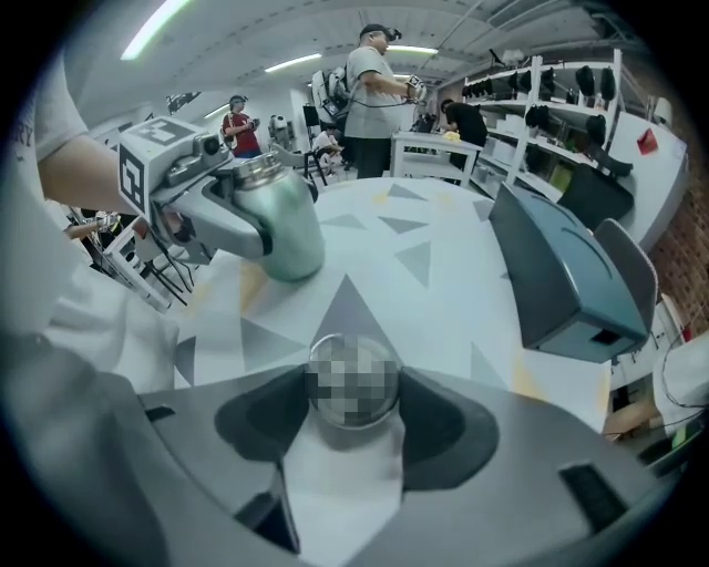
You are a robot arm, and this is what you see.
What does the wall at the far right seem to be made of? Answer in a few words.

Reddish-brown brick

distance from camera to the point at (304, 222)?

about 13.5 cm

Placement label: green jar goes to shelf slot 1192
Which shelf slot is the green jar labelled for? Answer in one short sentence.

The green jar is labelled for shelf slot 1192.

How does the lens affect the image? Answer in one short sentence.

The wide fisheye lens bends the scene and leaves the corners black.

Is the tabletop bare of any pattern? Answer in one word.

No

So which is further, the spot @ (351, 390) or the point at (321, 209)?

the point at (321, 209)

